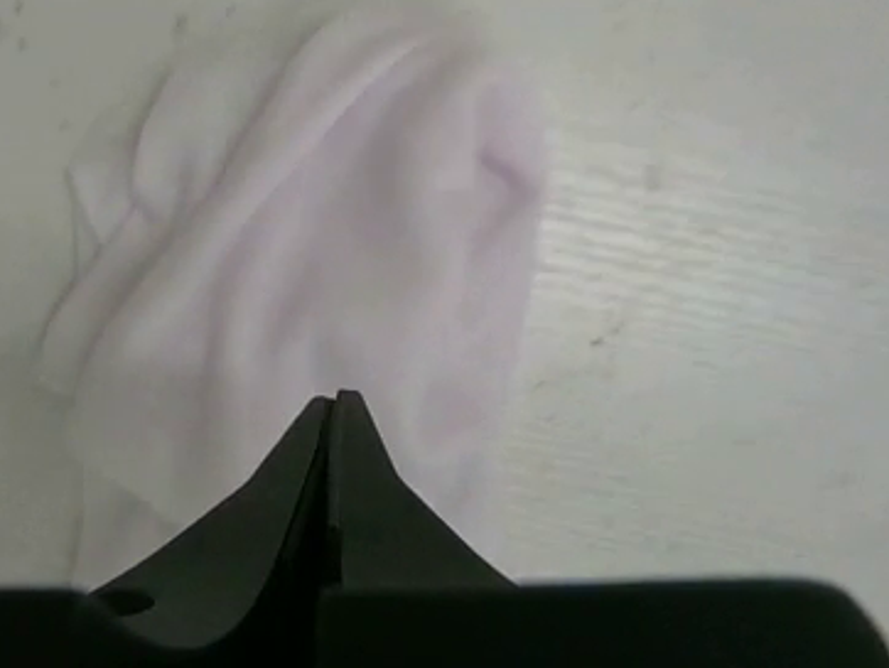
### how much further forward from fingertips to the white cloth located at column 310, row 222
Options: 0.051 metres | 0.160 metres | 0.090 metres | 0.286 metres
0.090 metres

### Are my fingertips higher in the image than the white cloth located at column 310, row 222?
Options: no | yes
no

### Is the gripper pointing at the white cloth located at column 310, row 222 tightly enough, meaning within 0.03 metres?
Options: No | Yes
No

